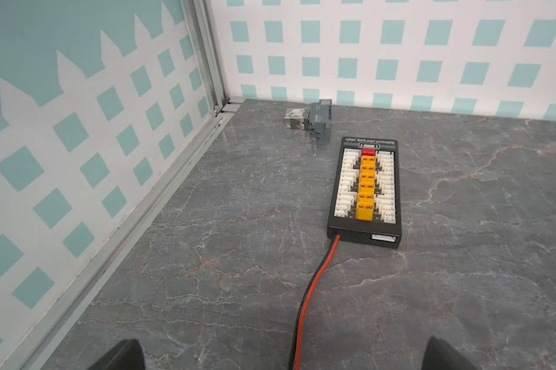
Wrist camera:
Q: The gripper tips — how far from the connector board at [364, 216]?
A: Something like 8 in.
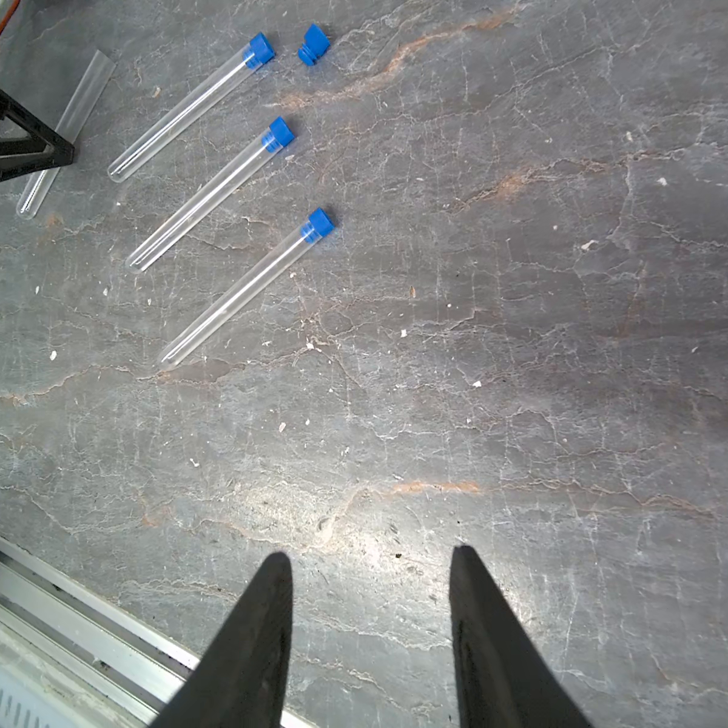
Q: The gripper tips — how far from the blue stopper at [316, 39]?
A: Something like 12 in.
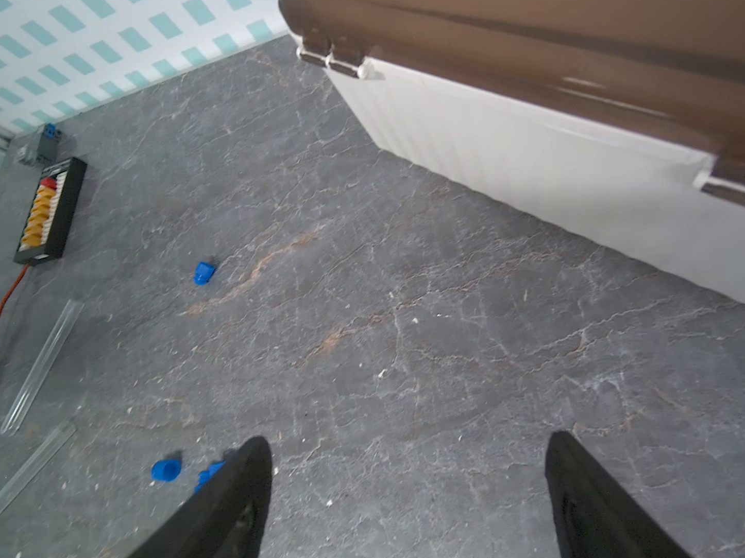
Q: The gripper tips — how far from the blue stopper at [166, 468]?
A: Something like 12 in.
